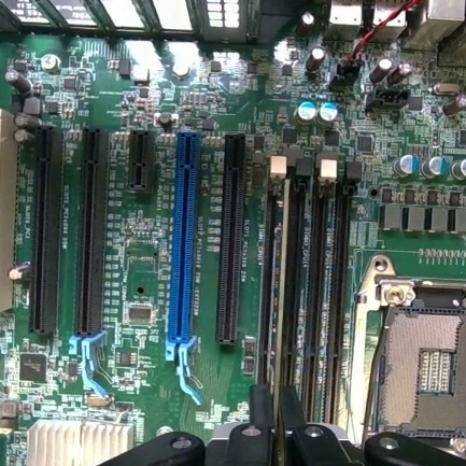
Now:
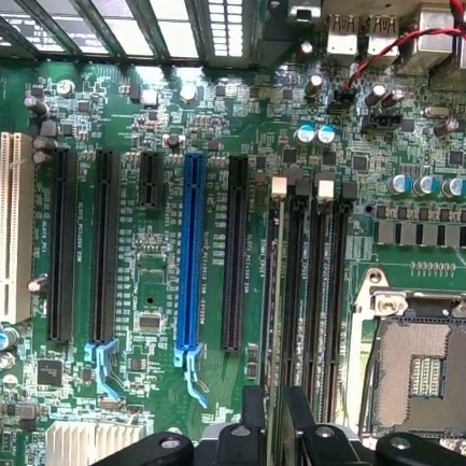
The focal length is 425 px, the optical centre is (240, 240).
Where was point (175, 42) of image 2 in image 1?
[168, 14]
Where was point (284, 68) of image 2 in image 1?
[284, 42]
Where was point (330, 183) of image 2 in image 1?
[333, 163]
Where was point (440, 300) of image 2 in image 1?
[450, 290]
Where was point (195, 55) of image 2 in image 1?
[188, 27]
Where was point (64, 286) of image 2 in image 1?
[47, 275]
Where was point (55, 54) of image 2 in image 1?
[40, 26]
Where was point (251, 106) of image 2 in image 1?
[248, 82]
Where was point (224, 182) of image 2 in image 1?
[219, 163]
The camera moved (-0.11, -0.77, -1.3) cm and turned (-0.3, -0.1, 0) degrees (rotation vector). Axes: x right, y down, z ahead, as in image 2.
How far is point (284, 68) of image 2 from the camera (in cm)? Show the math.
In image 1: (284, 42)
Lens distortion: small
With the camera's turn undone = (284, 42) rotated by (0.3, 0.1, 0) degrees = (285, 39)
Parallax in y = 39 - 68 = -29 px
Pixels from centre = 39 - 240 = -201 px
Depth = (focal length · move down - pixels from centre · move ahead) / parallax = (425 · (-0.77) - (-201) · (-1.3)) / (-29) = (-327.25 - 261.3) / (-29) = -588.55 / (-29) = 20.3 cm
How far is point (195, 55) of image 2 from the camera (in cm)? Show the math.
In image 1: (188, 27)
Lens distortion: small
With the camera's turn undone = (188, 27) rotated by (0.3, 0.1, 0) degrees = (189, 24)
Parallax in y = 24 - 55 = -31 px
Pixels from centre = 24 - 240 = -216 px
Depth = (focal length · move down - pixels from centre · move ahead) / parallax = (425 · (-0.77) - (-216) · (-1.3)) / (-31) = (-327.25 - 280.8) / (-31) = -608.05 / (-31) = 19.6 cm
